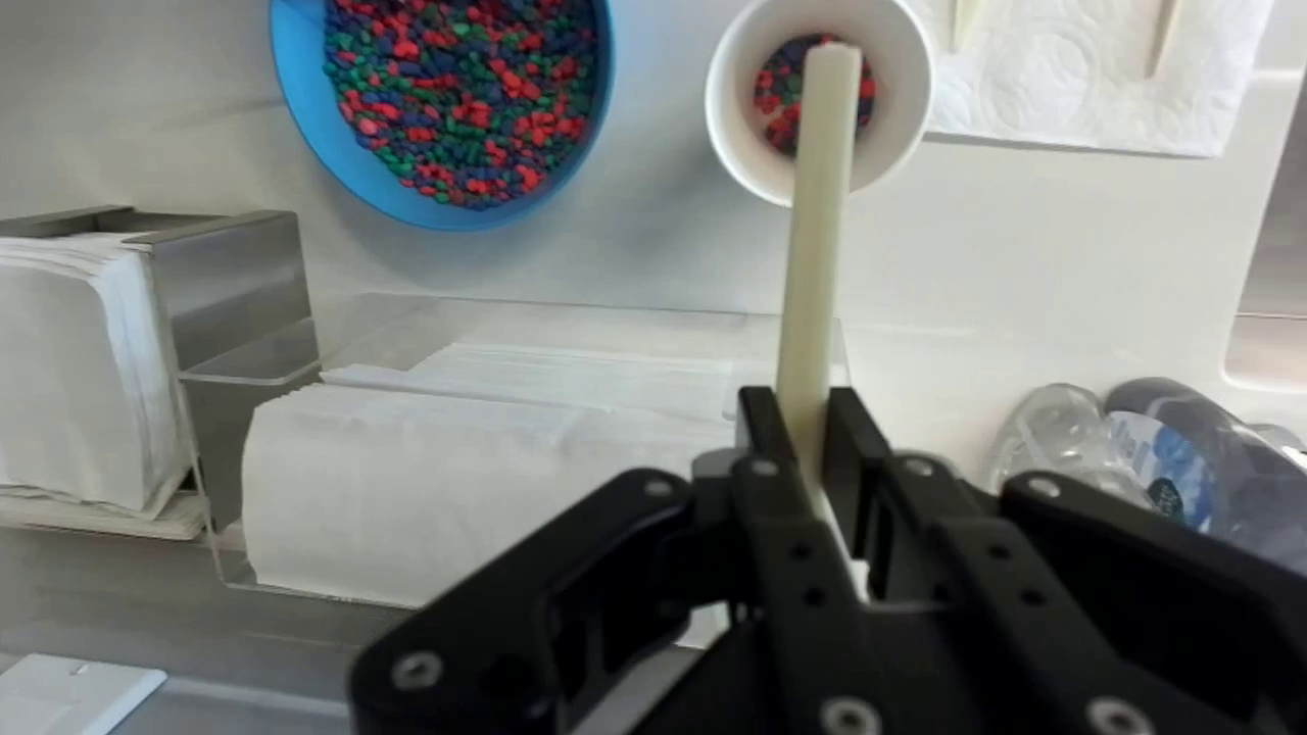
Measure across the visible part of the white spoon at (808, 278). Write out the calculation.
Actual size ≈ 1.0 cm
Edges: (785, 277), (836, 281)
Size in the image = √((836 − 785)² + (281 − 277)²) = 51 px
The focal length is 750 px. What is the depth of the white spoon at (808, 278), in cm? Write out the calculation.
Distance = focal length × actual size ÷ size in the image = 750 × 1.0 ÷ 51 = 14.7 cm
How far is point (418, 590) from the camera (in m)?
0.31
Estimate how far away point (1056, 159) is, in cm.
39.3
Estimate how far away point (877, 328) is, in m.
0.44
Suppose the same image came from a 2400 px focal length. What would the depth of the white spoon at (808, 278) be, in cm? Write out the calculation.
Distance = focal length × actual size ÷ size in the image = 2400 × 1.0 ÷ 51 = 47.1 cm
